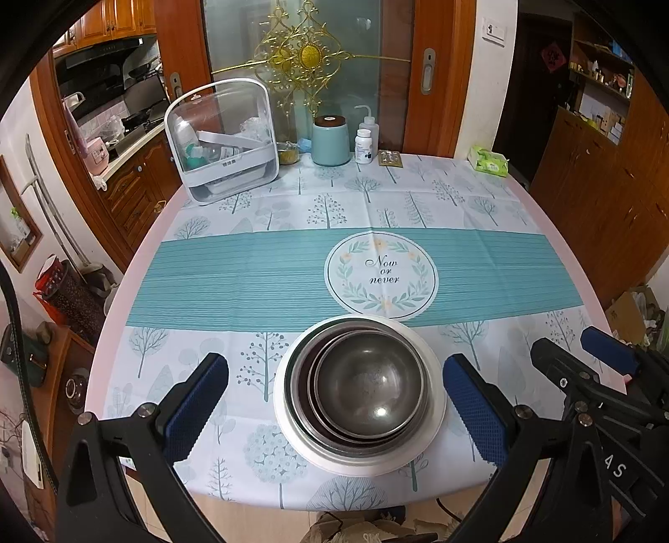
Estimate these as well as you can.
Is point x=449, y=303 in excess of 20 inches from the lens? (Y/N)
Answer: N
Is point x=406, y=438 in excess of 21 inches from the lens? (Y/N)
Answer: N
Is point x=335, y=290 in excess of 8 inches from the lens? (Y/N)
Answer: Y
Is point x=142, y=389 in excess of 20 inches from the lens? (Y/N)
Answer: N
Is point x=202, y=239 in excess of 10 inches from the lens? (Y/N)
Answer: Y
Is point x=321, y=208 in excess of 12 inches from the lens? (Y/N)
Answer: Y
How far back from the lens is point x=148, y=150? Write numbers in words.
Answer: forty-eight inches
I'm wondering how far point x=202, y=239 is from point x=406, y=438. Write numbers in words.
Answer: twenty-one inches
